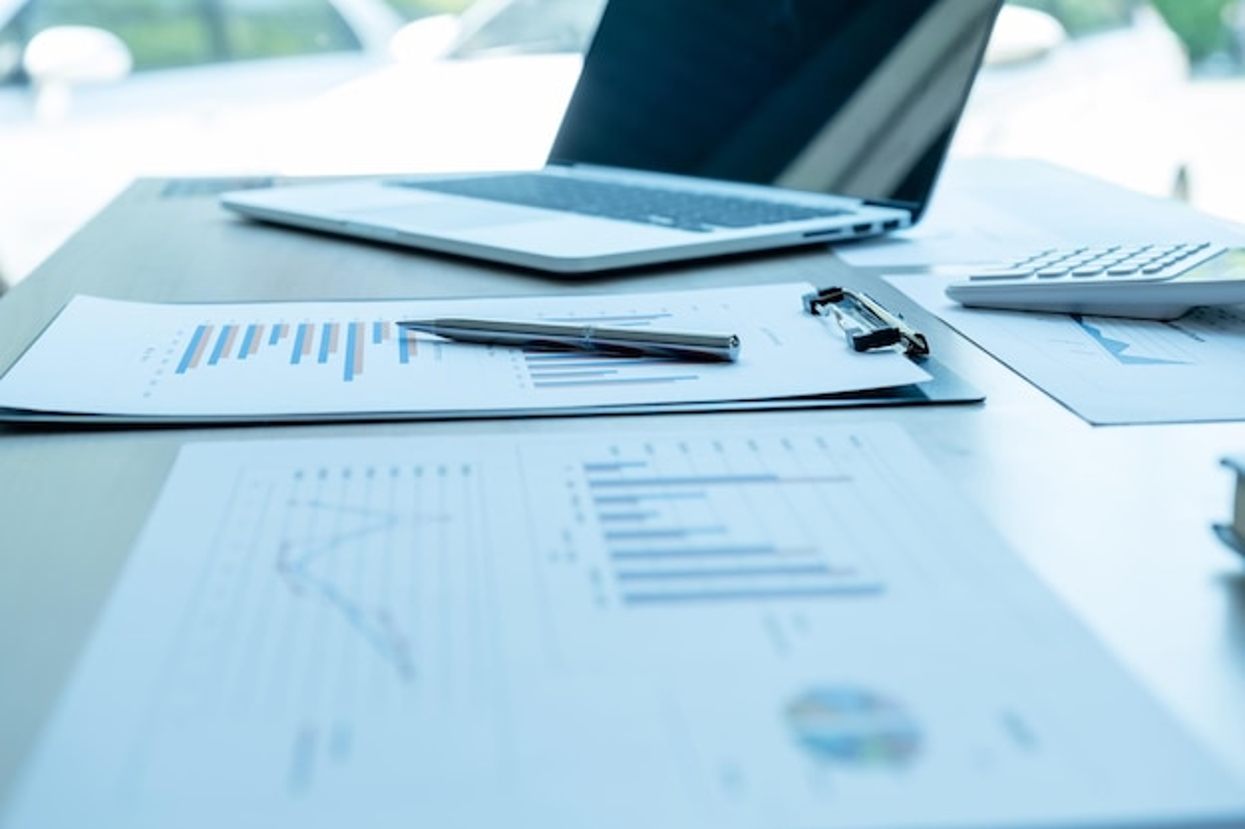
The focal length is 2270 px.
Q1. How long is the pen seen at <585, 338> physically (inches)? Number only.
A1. 5.5

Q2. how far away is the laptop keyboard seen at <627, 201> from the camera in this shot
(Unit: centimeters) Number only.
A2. 124.0

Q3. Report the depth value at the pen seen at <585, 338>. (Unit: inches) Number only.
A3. 36.9

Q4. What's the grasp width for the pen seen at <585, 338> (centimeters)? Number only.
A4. 1.0

